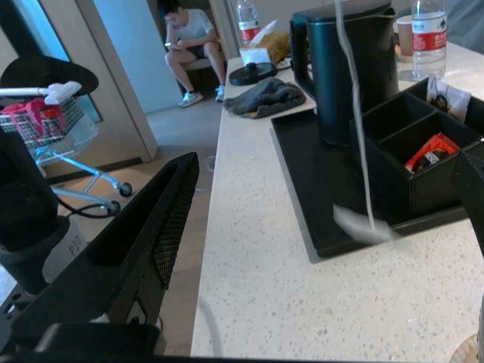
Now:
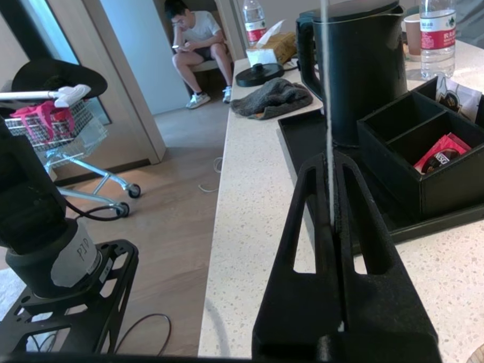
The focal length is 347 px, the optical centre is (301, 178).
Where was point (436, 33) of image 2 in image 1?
[427, 35]
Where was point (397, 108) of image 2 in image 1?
[388, 109]
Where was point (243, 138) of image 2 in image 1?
[236, 137]
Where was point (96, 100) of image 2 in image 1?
[87, 97]
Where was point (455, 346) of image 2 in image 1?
[443, 340]
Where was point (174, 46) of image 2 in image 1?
[167, 44]
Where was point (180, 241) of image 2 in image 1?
hidden
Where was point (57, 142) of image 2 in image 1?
[47, 139]
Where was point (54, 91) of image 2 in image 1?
[44, 88]
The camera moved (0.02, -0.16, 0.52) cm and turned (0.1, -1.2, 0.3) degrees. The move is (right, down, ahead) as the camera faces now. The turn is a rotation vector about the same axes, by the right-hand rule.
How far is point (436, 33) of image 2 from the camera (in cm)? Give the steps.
Match in image 1: (427, 35)
Lens distortion: small
Without the rotation = (427, 35) rotated by (-0.1, 1.2, -0.3) degrees = (434, 34)
Parallax in x = 434 - 436 = -2 px, too small to triangulate
Estimated depth ≈ 63.0 cm
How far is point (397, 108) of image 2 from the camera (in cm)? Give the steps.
Match in image 1: (388, 109)
Lens distortion: small
Without the rotation = (388, 109) rotated by (-0.1, 1.2, -0.3) degrees = (395, 109)
Parallax in x = 395 - 397 = -2 px, too small to triangulate
Estimated depth ≈ 45.5 cm
